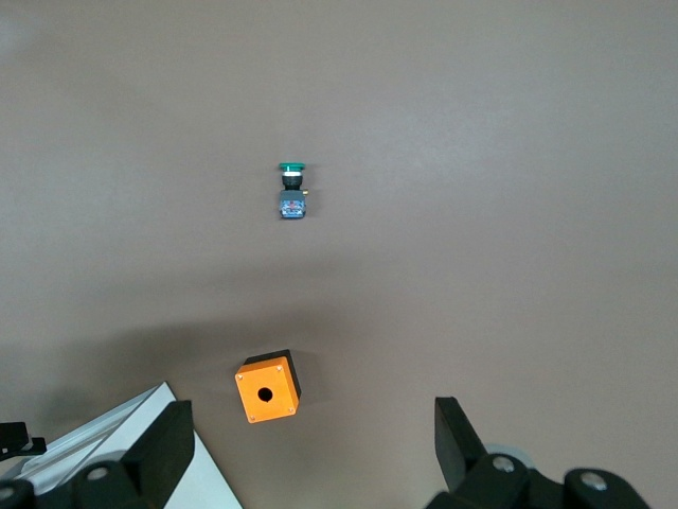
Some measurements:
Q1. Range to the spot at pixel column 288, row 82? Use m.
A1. 0.585 m.

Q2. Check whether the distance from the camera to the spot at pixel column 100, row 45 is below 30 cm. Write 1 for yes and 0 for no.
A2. 0

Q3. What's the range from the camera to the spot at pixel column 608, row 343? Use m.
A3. 0.615 m.

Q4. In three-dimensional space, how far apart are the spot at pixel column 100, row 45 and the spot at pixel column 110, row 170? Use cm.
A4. 17.9 cm.

